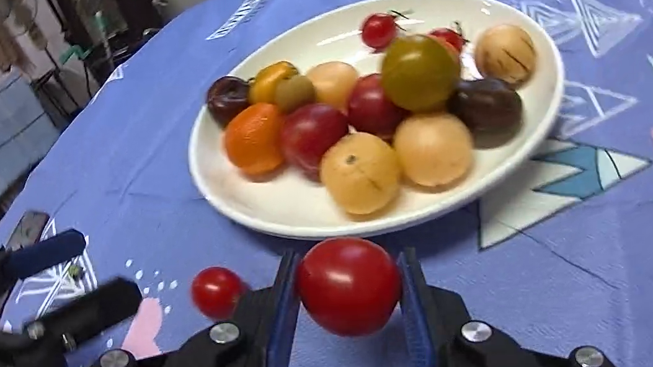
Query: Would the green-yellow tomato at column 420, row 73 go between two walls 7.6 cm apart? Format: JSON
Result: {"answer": true}
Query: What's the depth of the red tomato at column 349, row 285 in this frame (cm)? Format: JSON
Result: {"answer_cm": 10.3}
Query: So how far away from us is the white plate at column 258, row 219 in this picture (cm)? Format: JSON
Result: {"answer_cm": 18.2}
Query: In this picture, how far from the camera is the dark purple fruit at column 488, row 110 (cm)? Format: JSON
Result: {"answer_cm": 18.7}
